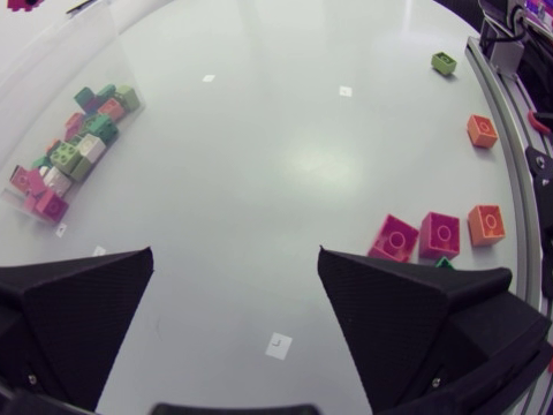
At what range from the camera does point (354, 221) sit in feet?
0.715

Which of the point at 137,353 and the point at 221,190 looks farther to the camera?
the point at 221,190

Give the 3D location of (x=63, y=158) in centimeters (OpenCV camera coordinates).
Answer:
(-24.8, -5.5, 22.9)

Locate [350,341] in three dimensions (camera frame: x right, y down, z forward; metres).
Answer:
(0.028, 0.047, 0.081)

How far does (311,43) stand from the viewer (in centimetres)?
35.9

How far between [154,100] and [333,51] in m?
0.282

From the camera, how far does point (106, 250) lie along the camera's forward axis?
225 mm

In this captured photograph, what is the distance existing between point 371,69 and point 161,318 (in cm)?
38.6

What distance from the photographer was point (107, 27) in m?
0.203

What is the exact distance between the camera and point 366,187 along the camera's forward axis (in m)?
0.231

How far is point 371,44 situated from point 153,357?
0.498 m

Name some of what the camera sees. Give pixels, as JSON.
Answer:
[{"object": "orange brick", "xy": [485, 225]}]

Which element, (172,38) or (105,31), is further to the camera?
(172,38)

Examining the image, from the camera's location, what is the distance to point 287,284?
0.200m

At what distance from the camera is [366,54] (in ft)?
1.089

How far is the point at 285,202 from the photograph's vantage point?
233 millimetres

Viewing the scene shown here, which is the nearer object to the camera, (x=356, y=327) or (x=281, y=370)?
(x=356, y=327)

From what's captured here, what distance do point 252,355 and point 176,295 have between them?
81 millimetres
